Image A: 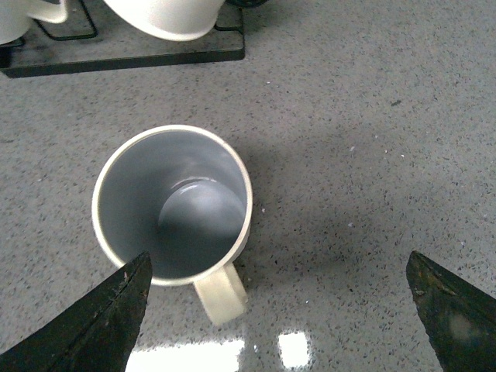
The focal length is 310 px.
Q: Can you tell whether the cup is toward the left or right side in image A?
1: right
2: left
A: 2
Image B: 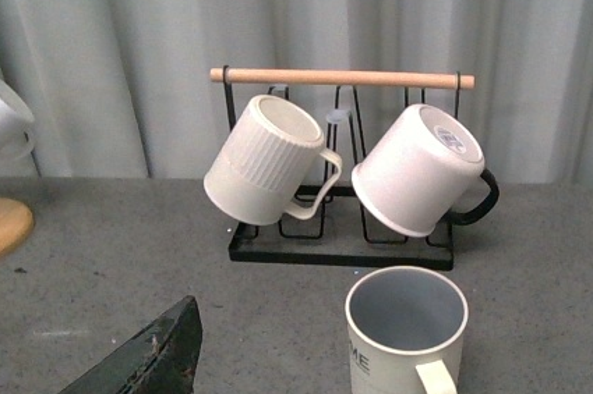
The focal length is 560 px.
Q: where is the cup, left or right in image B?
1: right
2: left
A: 1
